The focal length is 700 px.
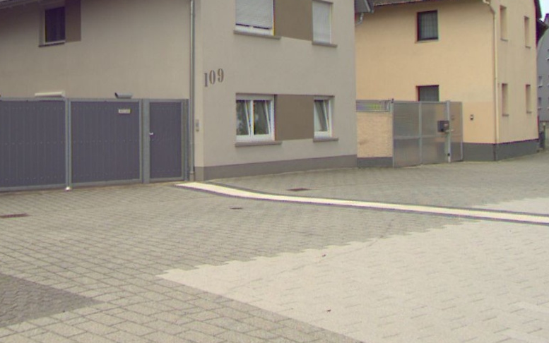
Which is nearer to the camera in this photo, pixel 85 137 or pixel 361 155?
pixel 85 137

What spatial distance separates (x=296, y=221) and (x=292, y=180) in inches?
246

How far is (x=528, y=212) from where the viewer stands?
10.5m

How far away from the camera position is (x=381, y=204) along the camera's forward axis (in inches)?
452

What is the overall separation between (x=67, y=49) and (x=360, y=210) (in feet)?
33.3

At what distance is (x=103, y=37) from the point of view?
1700 centimetres

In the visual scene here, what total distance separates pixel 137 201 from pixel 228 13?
5774mm

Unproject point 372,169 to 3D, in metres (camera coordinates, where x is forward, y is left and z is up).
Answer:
(19.65, -2.47, 0.10)

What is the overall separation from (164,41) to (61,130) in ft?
12.0

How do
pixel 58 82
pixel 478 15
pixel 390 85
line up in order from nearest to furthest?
pixel 58 82, pixel 478 15, pixel 390 85

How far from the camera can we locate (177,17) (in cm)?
1570

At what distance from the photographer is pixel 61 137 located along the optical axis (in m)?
13.5

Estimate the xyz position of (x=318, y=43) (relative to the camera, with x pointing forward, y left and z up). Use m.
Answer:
(19.31, -1.14, 3.30)

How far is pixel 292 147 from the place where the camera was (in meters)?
18.4

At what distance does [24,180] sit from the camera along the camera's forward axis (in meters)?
13.0

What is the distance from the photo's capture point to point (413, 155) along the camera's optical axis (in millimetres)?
22977

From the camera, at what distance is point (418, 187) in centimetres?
1479

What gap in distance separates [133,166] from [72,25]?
201 inches

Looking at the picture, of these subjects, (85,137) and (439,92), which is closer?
(85,137)

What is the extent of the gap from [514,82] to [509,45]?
1336 millimetres

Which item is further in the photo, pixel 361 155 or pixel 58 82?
pixel 361 155

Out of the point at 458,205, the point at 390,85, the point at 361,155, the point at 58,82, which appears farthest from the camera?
the point at 390,85

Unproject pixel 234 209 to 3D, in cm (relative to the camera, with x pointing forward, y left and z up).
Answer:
(1104, 63, -56)
